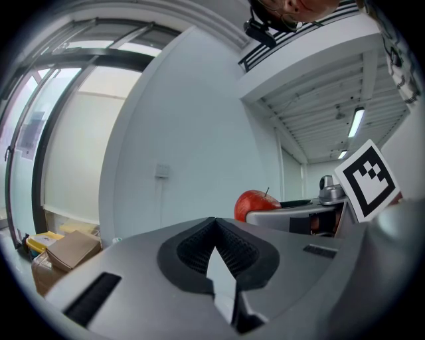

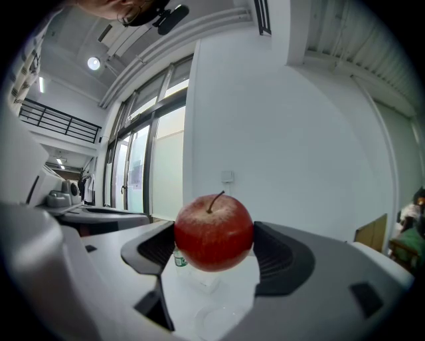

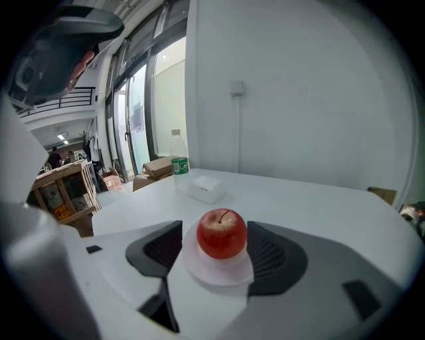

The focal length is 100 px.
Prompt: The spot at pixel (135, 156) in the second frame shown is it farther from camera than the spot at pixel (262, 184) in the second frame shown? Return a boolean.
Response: true

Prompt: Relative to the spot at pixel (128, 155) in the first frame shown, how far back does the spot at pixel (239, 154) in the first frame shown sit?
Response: 543 millimeters

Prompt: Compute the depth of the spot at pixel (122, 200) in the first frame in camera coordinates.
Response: 435 millimeters

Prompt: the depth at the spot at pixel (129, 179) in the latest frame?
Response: 2127 millimeters

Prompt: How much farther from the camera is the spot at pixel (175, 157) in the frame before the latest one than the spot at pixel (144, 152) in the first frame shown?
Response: 721 millimeters

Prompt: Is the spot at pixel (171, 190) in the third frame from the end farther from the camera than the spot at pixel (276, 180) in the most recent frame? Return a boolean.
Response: true

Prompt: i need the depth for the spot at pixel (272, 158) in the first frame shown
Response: 1524 millimeters

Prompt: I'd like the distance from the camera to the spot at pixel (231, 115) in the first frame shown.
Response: 1038 millimeters

